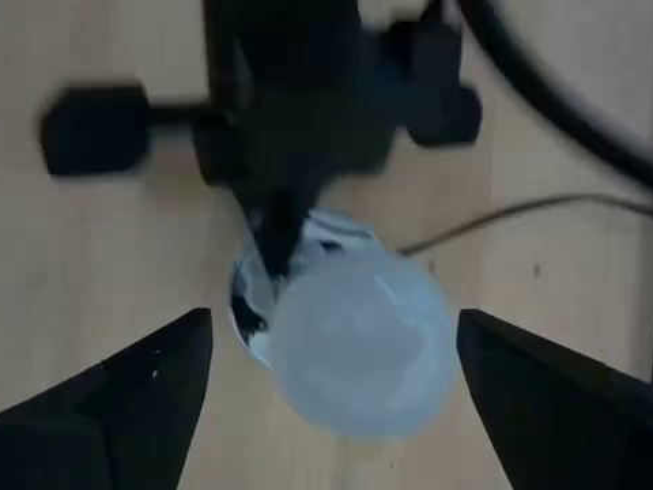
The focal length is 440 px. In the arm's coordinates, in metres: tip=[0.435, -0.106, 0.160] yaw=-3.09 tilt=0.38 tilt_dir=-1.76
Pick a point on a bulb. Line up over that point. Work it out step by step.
Bulb: at (361, 349)
Where the gripper would land: (315, 305)
Error right in the picture ≈ 0.013 m
Error up in the picture ≈ -0.014 m
Picture right, in the arm's axes = (cos(yaw), sin(yaw)) = (cos(-3.09), sin(-3.09)) = (-0.999, -0.052)
Picture up, in the arm's axes = (-sin(yaw), cos(yaw)) = (0.052, -0.999)
Move = error right * picture right + error up * picture up = 0.013 * (-0.999, -0.052) + (-0.014) * (0.052, -0.999) = (-0.014, 0.013) m
Target = tip + move = (0.435, -0.106) + (-0.014, 0.013) = (0.421, -0.093) m
Distance to move = sqrt((-0.014)^2 + 0.013^2) = 0.019 m
Already lined up (within 0.02 m)? 0.019 < 0.02, so yes
